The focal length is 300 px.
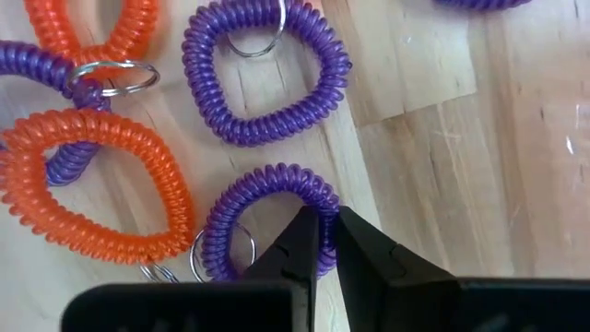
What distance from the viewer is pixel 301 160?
4.18 inches

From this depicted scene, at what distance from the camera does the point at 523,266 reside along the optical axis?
0.112m

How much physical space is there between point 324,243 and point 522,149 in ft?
0.254

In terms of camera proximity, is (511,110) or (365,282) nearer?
(365,282)

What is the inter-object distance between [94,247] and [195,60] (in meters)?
0.067

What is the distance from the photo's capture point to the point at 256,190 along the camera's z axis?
0.098 meters

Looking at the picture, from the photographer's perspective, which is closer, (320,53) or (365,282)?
(365,282)

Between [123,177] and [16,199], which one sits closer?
[16,199]

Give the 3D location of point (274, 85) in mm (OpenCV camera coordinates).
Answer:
(-9, -28, 102)

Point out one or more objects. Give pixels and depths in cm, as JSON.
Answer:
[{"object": "purple keychain", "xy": [324, 195], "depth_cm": 10.0}]

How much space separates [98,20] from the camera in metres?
0.098

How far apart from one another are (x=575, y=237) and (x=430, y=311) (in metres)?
0.108

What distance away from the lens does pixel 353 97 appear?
0.335 feet

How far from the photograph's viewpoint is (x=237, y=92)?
0.102 meters

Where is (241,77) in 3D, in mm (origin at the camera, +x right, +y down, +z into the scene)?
(-20, -30, 101)

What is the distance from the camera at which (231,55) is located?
100mm

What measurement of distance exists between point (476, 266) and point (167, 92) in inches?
5.10

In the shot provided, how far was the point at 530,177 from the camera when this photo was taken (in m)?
0.106
